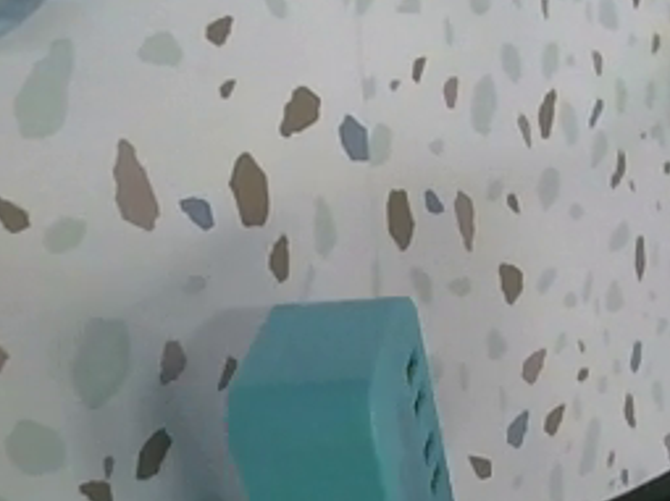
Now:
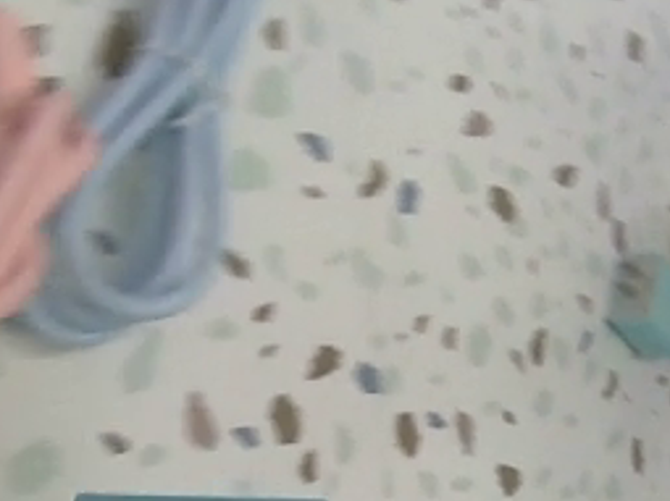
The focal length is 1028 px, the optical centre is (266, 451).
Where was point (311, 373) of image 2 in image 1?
[283, 126]
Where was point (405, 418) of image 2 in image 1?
[398, 197]
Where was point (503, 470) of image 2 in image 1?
[505, 271]
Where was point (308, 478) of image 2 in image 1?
[279, 275]
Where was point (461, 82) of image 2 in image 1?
out of view
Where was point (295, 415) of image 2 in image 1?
[264, 185]
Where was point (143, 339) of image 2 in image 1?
[45, 53]
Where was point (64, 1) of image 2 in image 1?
out of view
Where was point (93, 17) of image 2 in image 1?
out of view
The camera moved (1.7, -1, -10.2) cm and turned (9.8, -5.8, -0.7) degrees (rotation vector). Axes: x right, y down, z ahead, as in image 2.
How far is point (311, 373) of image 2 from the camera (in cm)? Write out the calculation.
In image 1: (283, 126)
Lens distortion: small
Without the rotation = (283, 126) rotated by (-9.8, 5.8, 0.7) degrees = (388, 311)
Disparity in x = 388 - 311 = 77 px
Pixels from centre = 388 - 266 = 122 px
Depth = (focal length * move right - pixels from centre * move ahead) / disparity = (1028 * 1.7 - 122 * (-10.2)) / 77 = (1747.6 - (-1244.4)) / 77 = 2992 / 77 = 38.9 cm
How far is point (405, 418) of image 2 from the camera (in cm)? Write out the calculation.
In image 1: (398, 197)
Lens distortion: small
Without the rotation = (398, 197) rotated by (-9.8, 5.8, 0.7) degrees = (503, 377)
Disparity in x = 503 - 405 = 98 px
Pixels from centre = 503 - 266 = 237 px
Depth = (focal length * move right - pixels from centre * move ahead) / disparity = (1028 * 1.7 - 237 * (-10.2)) / 98 = (1747.6 - (-2417.4)) / 98 = 4165 / 98 = 42.5 cm
